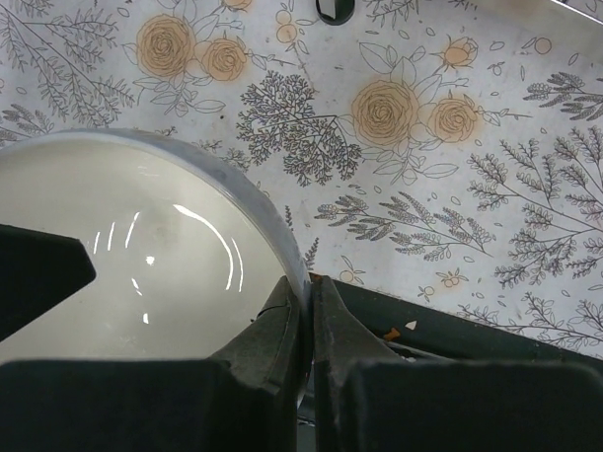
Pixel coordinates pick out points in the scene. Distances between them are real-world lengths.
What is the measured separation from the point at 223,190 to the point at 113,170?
4.9 centimetres

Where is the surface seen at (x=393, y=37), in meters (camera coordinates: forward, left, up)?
(0.257, -0.055, 0.113)

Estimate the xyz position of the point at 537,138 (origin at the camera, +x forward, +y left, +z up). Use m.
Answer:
(0.248, -0.139, 0.052)

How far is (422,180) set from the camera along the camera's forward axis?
260mm

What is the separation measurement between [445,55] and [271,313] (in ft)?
0.699

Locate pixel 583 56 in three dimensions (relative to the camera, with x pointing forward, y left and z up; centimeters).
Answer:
(24.2, -16.3, 9.8)

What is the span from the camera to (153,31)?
0.278 m

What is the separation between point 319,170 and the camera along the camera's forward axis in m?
0.269

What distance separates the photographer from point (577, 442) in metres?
0.029

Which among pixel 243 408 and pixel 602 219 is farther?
pixel 602 219

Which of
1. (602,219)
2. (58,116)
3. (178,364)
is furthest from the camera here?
(58,116)

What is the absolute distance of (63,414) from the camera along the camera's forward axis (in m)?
0.032

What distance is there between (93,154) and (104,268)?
0.050m

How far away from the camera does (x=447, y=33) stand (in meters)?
0.252

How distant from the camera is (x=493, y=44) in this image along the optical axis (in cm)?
24.8

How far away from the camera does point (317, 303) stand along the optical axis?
11.4 cm

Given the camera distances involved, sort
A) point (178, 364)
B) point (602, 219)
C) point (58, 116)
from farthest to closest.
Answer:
point (58, 116), point (602, 219), point (178, 364)

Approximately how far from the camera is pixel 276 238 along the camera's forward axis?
0.378ft

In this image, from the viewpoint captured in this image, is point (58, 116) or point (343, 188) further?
point (58, 116)

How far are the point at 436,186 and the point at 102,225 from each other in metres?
0.188

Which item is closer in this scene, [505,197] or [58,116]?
[505,197]

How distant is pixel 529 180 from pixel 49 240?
9.77 inches

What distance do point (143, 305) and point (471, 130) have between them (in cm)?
20.5
